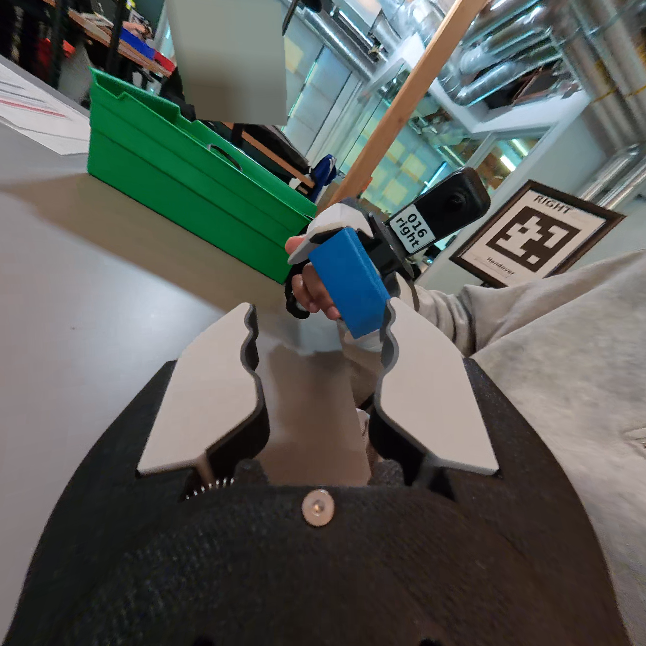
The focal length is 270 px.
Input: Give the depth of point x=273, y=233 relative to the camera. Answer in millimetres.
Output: About 358 mm.
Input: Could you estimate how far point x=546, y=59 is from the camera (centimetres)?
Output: About 229.9 cm.
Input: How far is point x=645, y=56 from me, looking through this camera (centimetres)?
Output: About 169.4 cm.
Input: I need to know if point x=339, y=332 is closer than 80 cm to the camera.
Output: Yes.
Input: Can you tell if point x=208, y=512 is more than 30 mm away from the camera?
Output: Yes.
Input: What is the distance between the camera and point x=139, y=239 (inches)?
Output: About 11.0 in.
